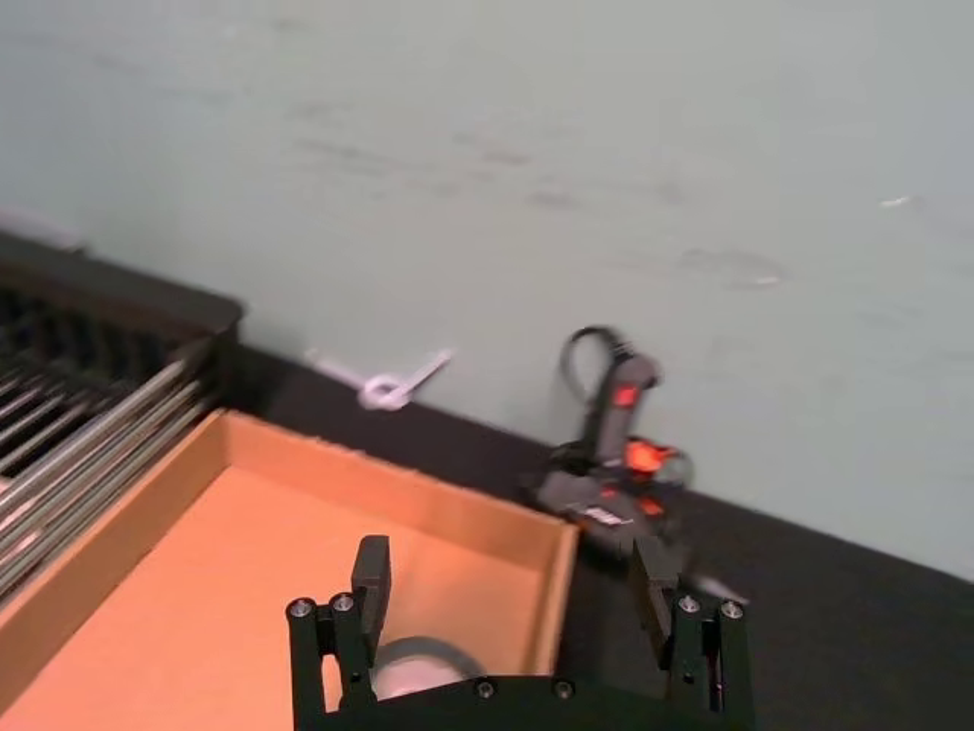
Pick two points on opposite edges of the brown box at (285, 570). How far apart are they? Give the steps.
True size ≈ 21.8 cm
Edges: (43, 572), (571, 568)
Size in pixels = sqrt((571 - 43)^2 + (572 - 568)^2) = 528 px
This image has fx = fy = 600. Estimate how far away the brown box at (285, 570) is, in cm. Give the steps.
Depth = focal length * true size / size in pixels = 600 * 21.8 / 528 = 24.8 cm
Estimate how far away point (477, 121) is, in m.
0.31
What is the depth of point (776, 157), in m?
0.27
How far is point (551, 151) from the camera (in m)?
0.30
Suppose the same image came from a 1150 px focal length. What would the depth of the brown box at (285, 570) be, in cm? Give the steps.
Depth = focal length * true size / size in pixels = 1150 * 21.8 / 528 = 47.5 cm
